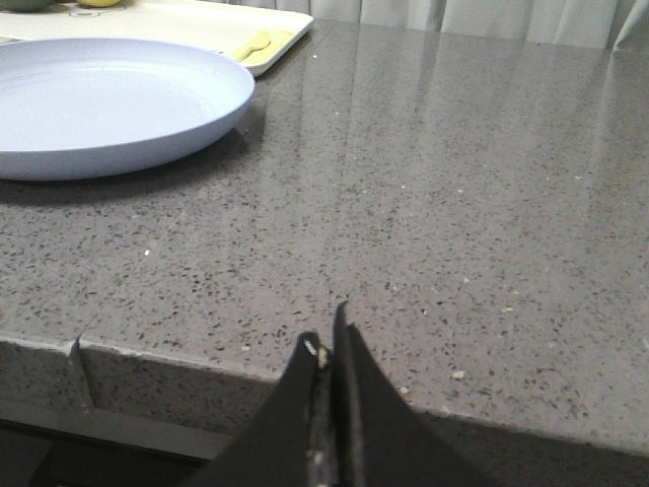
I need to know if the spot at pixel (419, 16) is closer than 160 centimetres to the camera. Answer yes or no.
yes

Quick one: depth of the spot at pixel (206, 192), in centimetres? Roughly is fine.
It's 28 centimetres away.

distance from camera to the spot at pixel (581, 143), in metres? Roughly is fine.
Depth: 0.38 metres.

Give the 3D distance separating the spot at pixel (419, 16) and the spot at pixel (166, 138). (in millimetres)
Just about 533 millimetres.

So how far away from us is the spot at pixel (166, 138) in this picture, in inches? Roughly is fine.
Looks like 10 inches.

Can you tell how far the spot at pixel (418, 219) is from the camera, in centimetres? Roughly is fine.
I'd estimate 27 centimetres.

